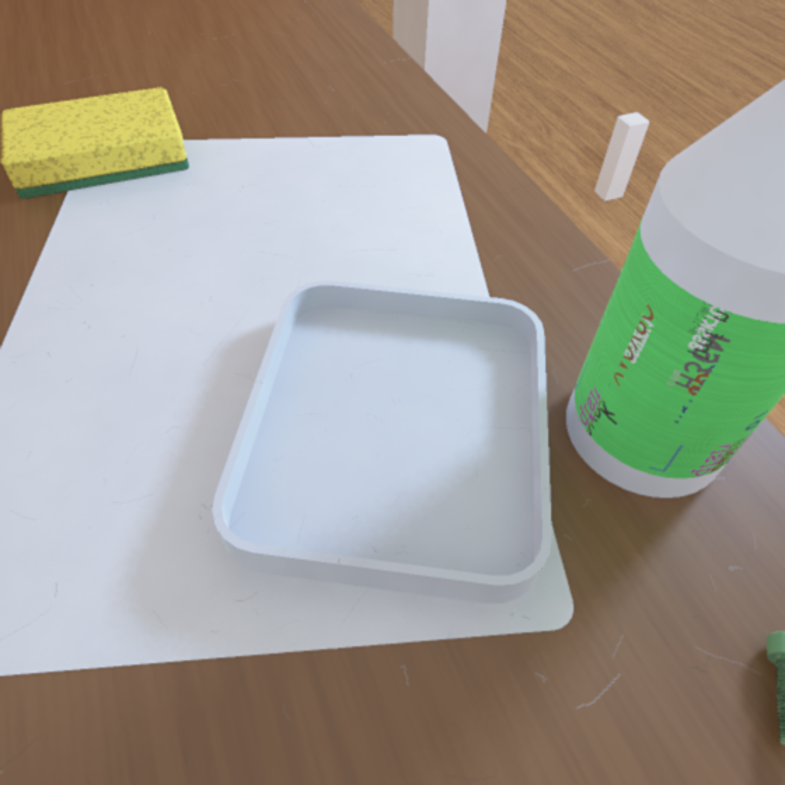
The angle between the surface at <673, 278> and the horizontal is 89 degrees.
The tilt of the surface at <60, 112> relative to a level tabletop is 0 degrees.
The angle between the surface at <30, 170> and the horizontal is 90 degrees.
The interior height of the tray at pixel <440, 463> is 1.4 cm.
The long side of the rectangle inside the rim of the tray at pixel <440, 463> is 13.8 cm.
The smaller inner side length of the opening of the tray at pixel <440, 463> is 11.7 cm.
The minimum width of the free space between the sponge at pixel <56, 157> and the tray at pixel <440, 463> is 15.5 cm.
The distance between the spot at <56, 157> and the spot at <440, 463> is 29.2 cm.
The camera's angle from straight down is 39 degrees.
